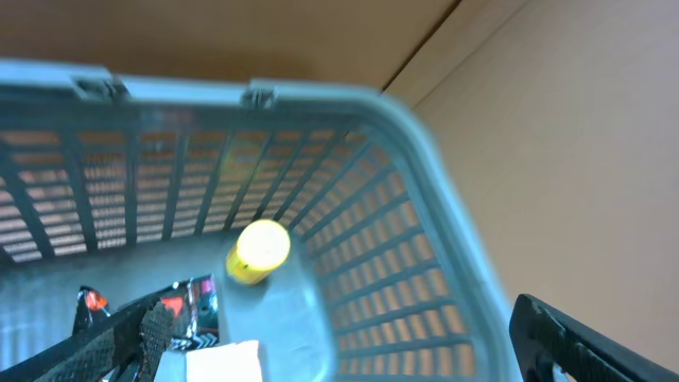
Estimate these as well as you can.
(1) Is the part of the grey basket at <150, 160> lost if only the left half of the frame is kept?
Solution: no
(2) Would turning the camera right reduce the error in centring the grey basket at <150, 160>?
Solution: no
